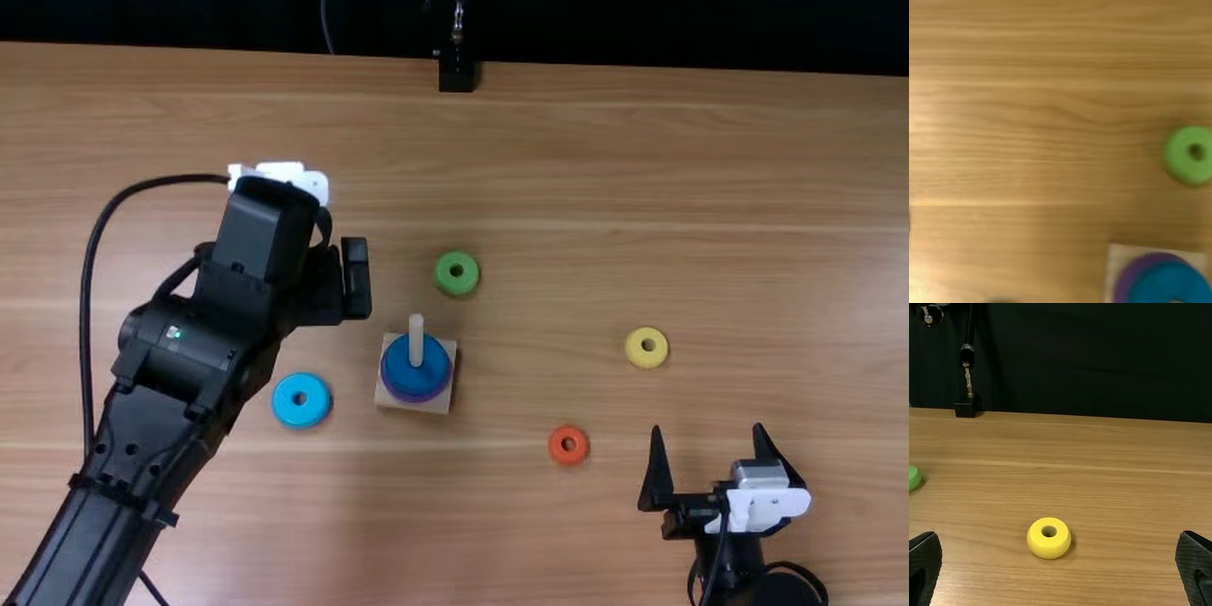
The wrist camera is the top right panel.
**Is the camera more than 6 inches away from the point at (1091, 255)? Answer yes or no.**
yes

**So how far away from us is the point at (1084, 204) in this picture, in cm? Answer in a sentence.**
In camera coordinates, the point at (1084, 204) has a depth of 32.6 centimeters.

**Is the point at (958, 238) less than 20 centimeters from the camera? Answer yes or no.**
no

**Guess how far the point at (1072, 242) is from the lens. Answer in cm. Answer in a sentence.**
Relative to the camera, the point at (1072, 242) sits at a depth of 31.8 centimeters.

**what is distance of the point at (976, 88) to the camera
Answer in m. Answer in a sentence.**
In camera coordinates, the point at (976, 88) has a depth of 0.334 meters.

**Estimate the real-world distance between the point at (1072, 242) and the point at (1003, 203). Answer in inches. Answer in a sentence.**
The vector from the point at (1072, 242) to the point at (1003, 203) has a length of 2.7 inches.

